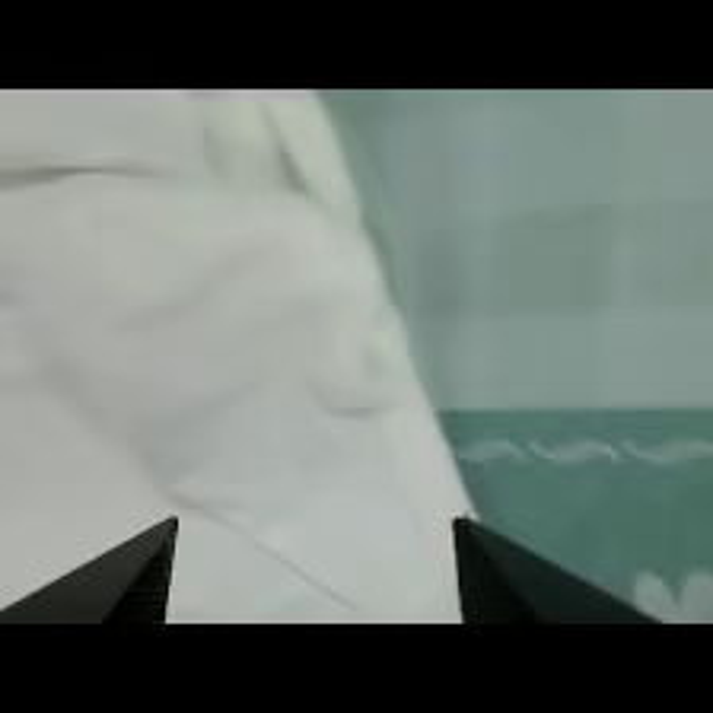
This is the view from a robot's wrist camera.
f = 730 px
From the lens, pixel (351,342) is about thirty-three centimetres away.
From where the picture was taken, pixel (208,517) is about thirty-eight centimetres away.
The distance between the camera and pixel (590,246) comes out to twenty-eight centimetres.
From the look of it, pixel (625,186) is twenty-seven centimetres from the camera.
Pixel (501,332) has a depth from the camera of thirty centimetres.
Going straight from pixel (393,138) to pixel (351,342) covers nine centimetres.
The camera is separated from pixel (625,510) by thirty centimetres.
